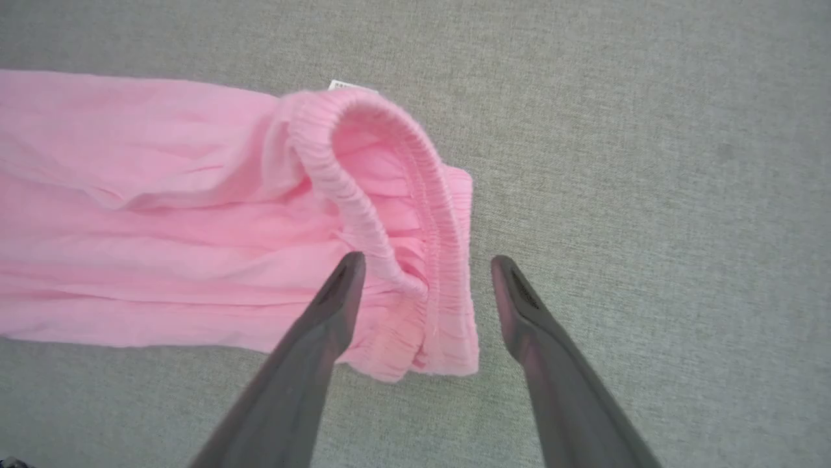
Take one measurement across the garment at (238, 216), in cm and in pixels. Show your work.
True size ≈ 12.1 cm
Opposite edges: (231, 346), (245, 91)
Size in pixels = √((245 − 231)² + (346 − 91)²) = 255 px
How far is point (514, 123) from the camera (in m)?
0.15
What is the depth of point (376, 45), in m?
0.17
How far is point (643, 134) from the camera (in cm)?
15.0
